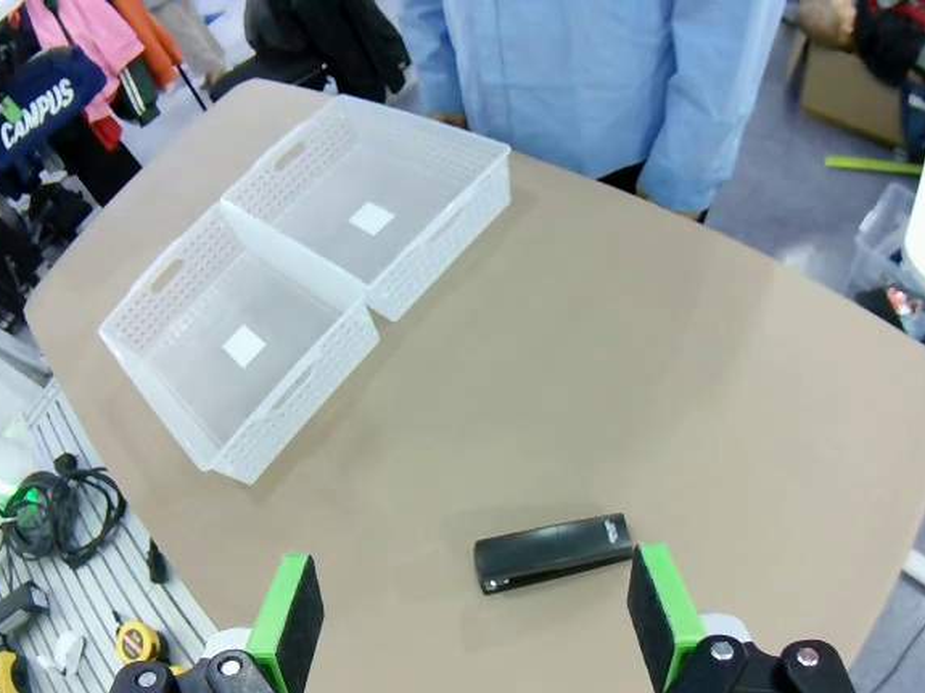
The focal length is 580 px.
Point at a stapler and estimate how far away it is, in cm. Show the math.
Position in the image: (555, 552)
Edges: (474, 570), (627, 531)
Apparent size = √((627 − 474)² + (570 − 531)²) = 158 px
Real size ≈ 11.4 cm
Depth = focal length × real size / apparent size = 580 × 11.4 / 158 = 41.8 cm
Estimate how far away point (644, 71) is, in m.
0.534
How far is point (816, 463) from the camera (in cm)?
41.8
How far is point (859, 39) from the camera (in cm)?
137.1
